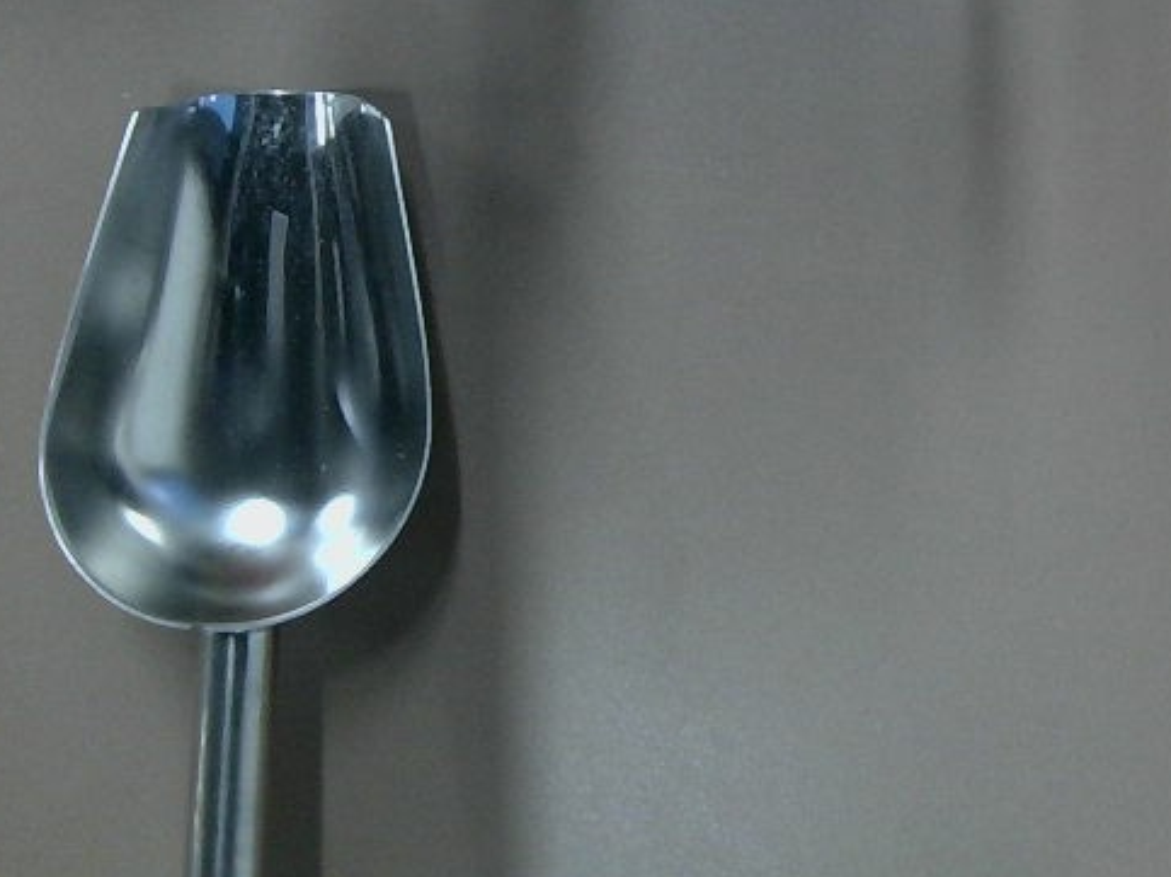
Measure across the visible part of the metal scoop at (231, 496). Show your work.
True span ≈ 8.8 cm
Edges: (41, 442), (389, 542)
Apparent span = √((389 − 41)² + (542 − 442)²) = 362 px
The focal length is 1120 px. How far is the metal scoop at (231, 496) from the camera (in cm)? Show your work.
Depth = focal length × true span / apparent span = 1120 × 8.8 / 362 = 27.2 cm
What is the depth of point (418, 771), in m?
0.32
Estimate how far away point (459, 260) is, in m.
0.32
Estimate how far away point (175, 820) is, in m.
0.32
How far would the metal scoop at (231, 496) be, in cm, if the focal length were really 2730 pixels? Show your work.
Depth = focal length × true span / apparent span = 2730 × 8.8 / 362 = 66.4 cm
